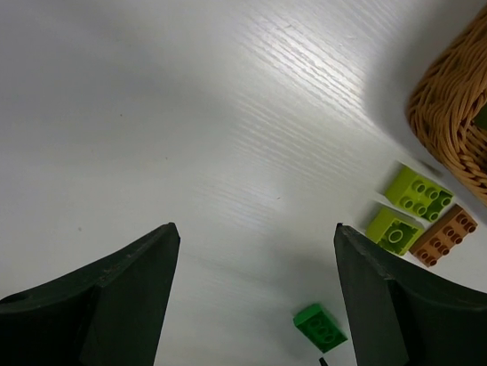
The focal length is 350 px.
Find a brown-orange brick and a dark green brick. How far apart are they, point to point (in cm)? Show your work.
Brown-orange brick: pixel (443, 235), depth ≈ 32.9 cm
Dark green brick: pixel (320, 326), depth ≈ 34.7 cm
Offset in the image plane ≈ 14.8 cm
Depth offset = 34.7 − 32.9 = 1.8 cm
Straight-line distance = √(offset in the image plane² + depth offset²) = √(14.8² + 1.8²) = 14.9 cm
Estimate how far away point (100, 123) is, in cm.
22.4
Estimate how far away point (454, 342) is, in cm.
5.6
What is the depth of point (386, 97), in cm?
25.7
